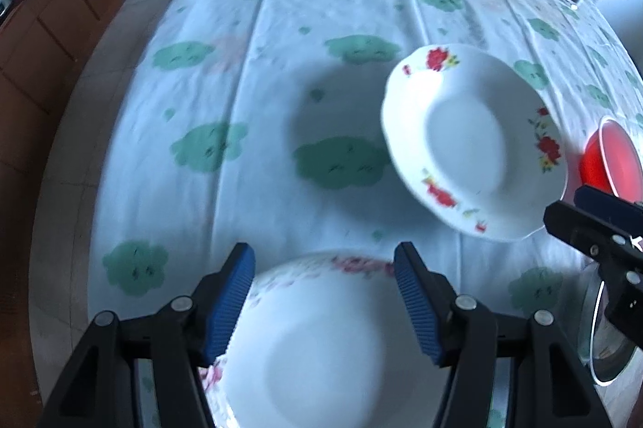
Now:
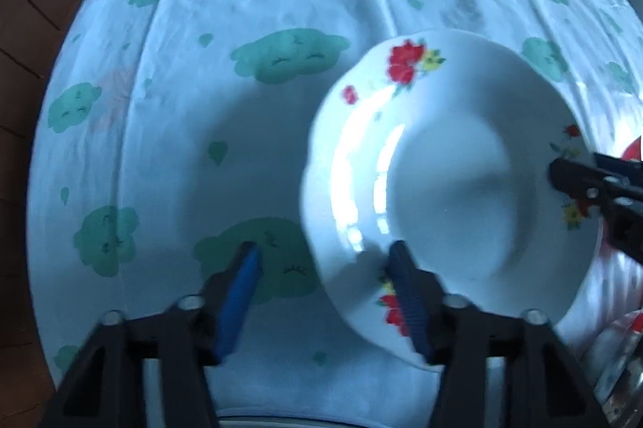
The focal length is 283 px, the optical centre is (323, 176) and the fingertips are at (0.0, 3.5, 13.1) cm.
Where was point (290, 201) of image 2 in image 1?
[367, 128]
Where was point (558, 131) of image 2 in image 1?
[533, 112]
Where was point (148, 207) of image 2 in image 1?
[258, 124]
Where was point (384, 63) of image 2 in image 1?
[424, 58]
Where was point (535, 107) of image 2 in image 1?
[518, 97]
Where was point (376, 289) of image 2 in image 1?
[422, 176]
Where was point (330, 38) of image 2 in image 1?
[389, 44]
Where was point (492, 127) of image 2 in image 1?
[489, 107]
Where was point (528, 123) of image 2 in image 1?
[513, 106]
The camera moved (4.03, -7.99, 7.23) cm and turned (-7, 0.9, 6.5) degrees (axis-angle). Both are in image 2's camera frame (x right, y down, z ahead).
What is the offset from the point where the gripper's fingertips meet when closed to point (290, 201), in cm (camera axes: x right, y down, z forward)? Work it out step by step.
Same point in image 1: (367, 128)
Lens distortion: small
Without the rotation = (367, 128) rotated by (7, -0.9, -6.5) degrees = (356, 87)
Parallax in y = 87 − 201 = -114 px
Pixels from centre = 87 − 176 = -89 px
Depth = (focal length × move down − pixels from centre × move ahead) / parallax = (283 × (-7.99) − (-89) × 7.23) / (-114) = (-2261.17 − (-643.47)) / (-114) = -1617.7 / (-114) = 14.2 cm
Right of the camera = (x − centre x) × depth / focal length = (290 − 323) × 14.2 / 283 = -1.7 cm
Down from the camera = (y − centre y) × depth / focal length = (201 − 176) × 14.2 / 283 = 1.3 cm
From the fingertips = (right, down, depth) − fingertips = (-1.7, 1.3, 14.2) − (0.0, 3.5, 13.1) = (-1.7, -2.2, 1.1) cm
Between the fingers? no
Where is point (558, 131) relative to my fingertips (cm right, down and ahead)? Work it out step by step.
Same point in image 1: (533, 112)
Lens distortion: too large to triangulate
Estimated depth ≈ 12.7 cm
Right of the camera ≈ 14.4 cm
Down from the camera ≈ -2.7 cm
From the fingertips = (right, down, depth) − fingertips = (14.4, -2.7, 12.7) − (0.0, 3.5, 13.1) = (14.4, -6.2, -0.4) cm
Between the fingers? no
